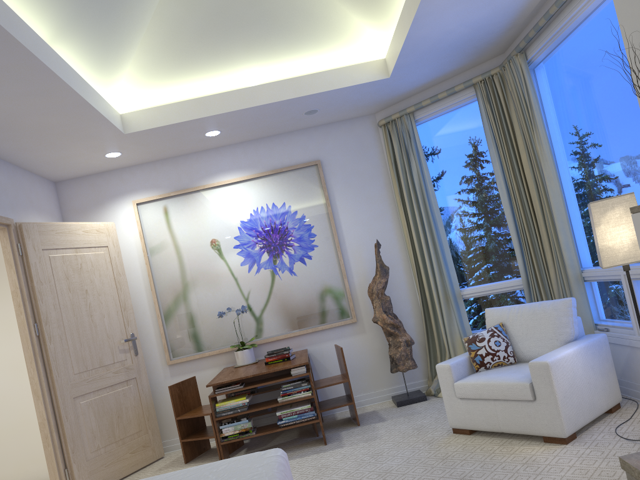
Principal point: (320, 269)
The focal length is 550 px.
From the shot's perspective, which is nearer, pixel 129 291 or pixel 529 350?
pixel 529 350

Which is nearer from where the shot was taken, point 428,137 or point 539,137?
point 539,137

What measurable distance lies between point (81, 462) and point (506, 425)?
292 centimetres

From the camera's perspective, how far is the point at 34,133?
364 centimetres

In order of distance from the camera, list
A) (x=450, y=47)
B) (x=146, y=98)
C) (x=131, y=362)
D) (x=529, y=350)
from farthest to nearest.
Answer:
(x=131, y=362)
(x=146, y=98)
(x=450, y=47)
(x=529, y=350)

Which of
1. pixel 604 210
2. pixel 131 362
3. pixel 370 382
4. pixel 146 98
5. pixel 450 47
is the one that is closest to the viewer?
pixel 604 210

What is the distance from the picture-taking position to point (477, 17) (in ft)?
11.1

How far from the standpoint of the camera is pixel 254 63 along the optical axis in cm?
406

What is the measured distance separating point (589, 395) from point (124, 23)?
3545mm

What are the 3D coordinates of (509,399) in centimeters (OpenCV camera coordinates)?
(107, 73, 313)

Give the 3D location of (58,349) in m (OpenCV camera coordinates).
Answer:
(-1.88, 0.57, 3.98)

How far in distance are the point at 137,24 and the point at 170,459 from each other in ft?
10.7

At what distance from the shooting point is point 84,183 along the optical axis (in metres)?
4.84

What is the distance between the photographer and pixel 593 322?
3720mm

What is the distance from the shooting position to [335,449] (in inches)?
148

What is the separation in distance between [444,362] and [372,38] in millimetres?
2401

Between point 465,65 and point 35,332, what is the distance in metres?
3.72

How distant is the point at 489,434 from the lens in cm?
337

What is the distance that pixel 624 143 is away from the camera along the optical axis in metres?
3.10

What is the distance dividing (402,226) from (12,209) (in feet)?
10.0

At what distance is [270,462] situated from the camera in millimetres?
2030

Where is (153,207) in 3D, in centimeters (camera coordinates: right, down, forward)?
(-146, -54, 484)

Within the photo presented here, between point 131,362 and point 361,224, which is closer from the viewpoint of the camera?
point 131,362
